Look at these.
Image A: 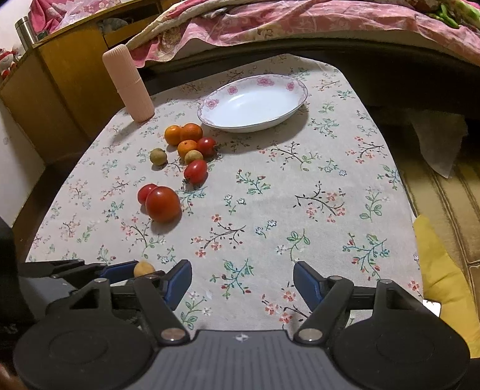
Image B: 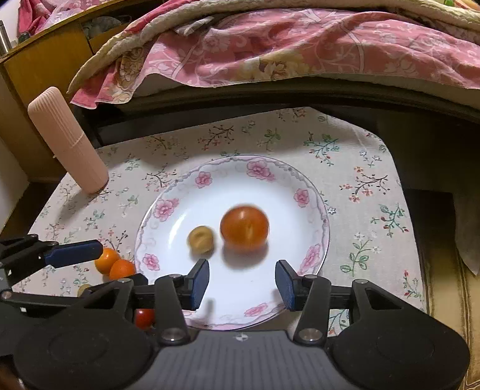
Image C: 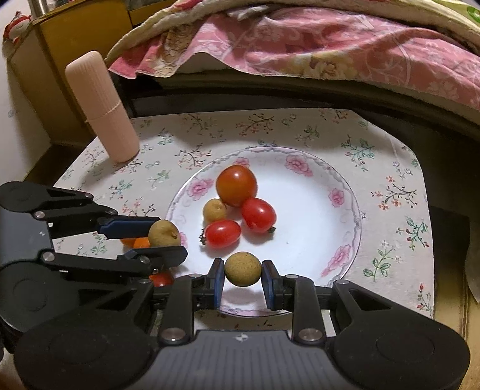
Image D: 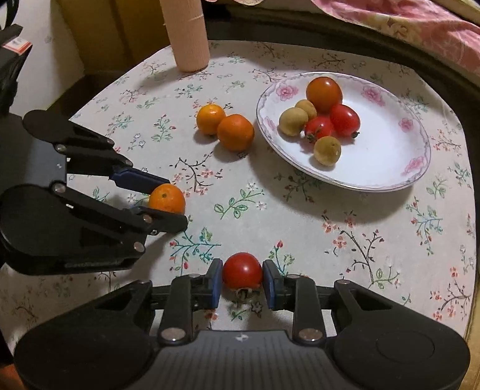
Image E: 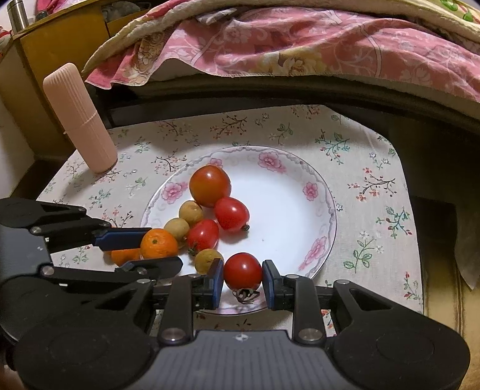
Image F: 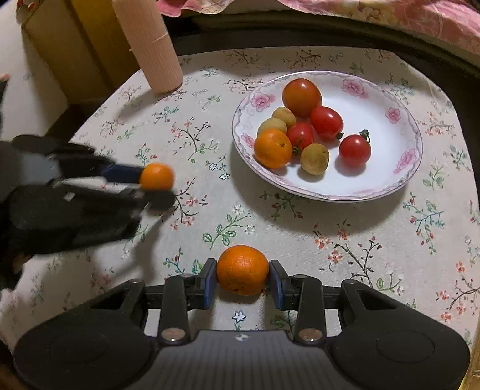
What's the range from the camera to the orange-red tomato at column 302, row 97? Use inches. 8.3 inches
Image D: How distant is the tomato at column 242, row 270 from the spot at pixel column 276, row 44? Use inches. 14.8 inches
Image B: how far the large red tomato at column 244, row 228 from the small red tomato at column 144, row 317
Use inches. 4.7 inches
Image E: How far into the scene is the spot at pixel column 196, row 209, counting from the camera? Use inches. 8.8 inches
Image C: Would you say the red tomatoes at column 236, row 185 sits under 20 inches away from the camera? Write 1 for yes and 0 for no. 1
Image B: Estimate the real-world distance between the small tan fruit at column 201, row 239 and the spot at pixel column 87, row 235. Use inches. 7.7 inches
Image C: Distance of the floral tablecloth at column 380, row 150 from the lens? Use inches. 10.3 inches
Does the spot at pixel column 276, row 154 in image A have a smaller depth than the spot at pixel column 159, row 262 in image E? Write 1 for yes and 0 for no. 0
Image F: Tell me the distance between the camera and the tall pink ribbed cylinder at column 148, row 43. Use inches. 10.3 inches
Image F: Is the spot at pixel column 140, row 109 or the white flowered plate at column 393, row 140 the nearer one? the white flowered plate at column 393, row 140
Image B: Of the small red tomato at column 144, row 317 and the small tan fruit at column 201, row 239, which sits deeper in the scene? the small tan fruit
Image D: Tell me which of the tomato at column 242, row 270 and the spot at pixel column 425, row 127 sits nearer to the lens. the tomato at column 242, row 270
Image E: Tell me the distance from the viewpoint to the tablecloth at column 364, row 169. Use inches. 9.9 inches
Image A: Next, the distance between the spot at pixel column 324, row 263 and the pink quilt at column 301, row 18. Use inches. 18.9 inches
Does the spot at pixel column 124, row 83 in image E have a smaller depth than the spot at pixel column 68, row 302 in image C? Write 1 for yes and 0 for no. 0
